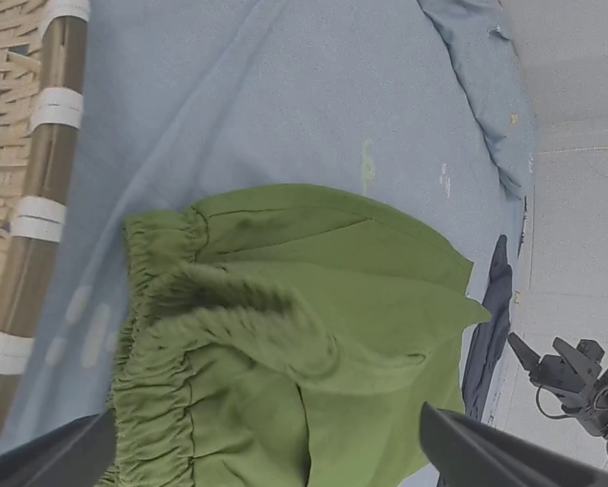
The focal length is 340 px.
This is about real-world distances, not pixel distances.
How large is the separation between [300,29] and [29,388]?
10.17 inches

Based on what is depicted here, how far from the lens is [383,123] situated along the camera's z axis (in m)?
0.30

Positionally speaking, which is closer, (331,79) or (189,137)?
(189,137)

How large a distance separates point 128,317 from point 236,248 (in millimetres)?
60

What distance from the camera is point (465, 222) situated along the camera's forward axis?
0.51 m

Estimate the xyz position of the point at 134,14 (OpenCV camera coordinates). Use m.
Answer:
(-0.076, -0.107, 0.126)

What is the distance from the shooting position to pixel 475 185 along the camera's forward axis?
1.857 feet

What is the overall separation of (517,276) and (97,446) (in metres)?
1.14

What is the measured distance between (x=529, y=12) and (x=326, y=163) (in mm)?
1623

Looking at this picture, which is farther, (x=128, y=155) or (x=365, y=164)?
(x=365, y=164)

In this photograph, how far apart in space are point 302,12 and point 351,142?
10.4 cm

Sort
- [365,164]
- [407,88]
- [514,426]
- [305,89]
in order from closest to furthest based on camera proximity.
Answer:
[305,89]
[365,164]
[407,88]
[514,426]

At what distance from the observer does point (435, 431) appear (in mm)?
90

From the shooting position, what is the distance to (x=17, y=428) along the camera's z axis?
9.1cm

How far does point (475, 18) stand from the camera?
45.8 cm

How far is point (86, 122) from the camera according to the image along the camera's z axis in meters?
0.11

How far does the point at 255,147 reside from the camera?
0.18m

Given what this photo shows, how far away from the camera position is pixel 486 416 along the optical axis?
2.610ft

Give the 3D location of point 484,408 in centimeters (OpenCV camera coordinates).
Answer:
(44.3, 39.5, 72.5)

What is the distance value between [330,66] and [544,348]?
1.02 meters

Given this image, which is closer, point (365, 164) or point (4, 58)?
point (4, 58)

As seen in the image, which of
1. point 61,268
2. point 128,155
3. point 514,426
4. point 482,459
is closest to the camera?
point 482,459

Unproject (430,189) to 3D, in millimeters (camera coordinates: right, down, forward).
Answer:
(149, -64, 388)
